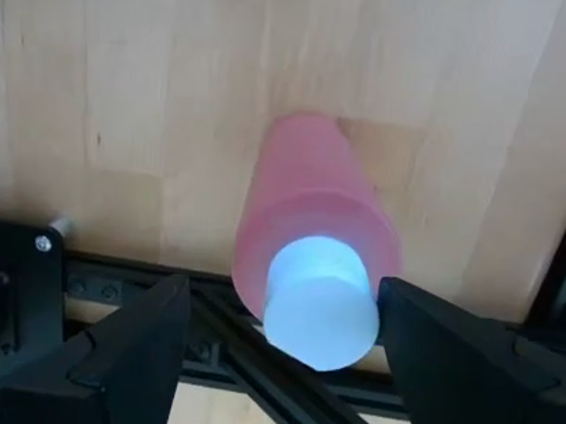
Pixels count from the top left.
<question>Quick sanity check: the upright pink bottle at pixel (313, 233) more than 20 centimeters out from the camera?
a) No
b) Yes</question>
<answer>a</answer>
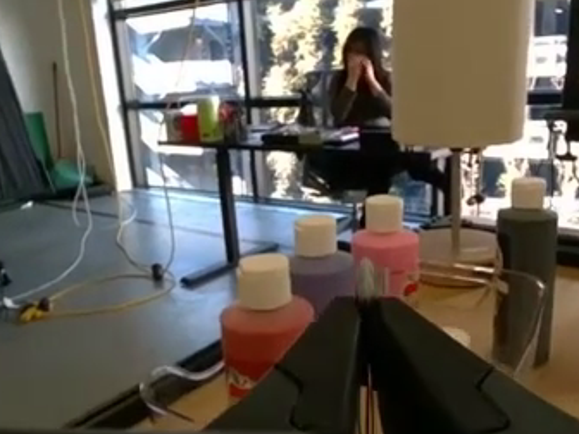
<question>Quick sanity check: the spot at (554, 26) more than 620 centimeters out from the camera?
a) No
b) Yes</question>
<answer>a</answer>
